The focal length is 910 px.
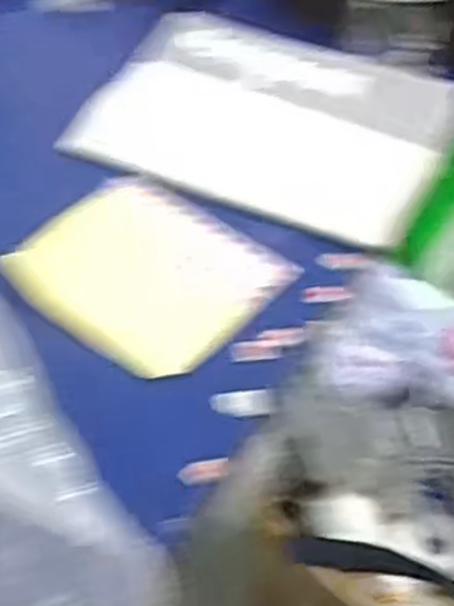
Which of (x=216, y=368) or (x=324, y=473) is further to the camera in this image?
(x=324, y=473)

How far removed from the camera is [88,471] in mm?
363

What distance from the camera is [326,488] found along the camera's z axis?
0.722m

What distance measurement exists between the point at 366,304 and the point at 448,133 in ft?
0.775

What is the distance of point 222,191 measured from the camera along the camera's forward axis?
21.04 inches

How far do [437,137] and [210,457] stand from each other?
25.8 cm

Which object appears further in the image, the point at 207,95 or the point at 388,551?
the point at 388,551

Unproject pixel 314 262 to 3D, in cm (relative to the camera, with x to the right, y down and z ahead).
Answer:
(4.8, -2.2, 49.7)

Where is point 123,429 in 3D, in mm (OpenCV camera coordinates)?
(-47, 58, 420)

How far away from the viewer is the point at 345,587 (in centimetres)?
70.4

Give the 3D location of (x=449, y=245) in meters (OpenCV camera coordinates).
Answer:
(0.305, -0.079, 1.233)

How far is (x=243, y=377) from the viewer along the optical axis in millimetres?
448

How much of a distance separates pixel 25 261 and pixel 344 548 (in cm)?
34.9

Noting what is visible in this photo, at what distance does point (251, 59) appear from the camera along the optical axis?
1.970 ft

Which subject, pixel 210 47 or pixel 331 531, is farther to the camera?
pixel 331 531

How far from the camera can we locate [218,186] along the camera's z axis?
53.6 cm

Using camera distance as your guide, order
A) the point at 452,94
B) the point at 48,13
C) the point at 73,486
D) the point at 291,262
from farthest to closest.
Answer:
the point at 48,13, the point at 452,94, the point at 291,262, the point at 73,486

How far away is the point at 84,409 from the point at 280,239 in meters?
0.155

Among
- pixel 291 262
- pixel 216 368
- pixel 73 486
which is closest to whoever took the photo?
pixel 73 486

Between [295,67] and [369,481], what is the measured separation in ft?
1.068

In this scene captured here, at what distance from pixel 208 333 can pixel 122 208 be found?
0.100m

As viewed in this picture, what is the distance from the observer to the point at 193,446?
421 mm

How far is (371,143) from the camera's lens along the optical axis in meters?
0.552
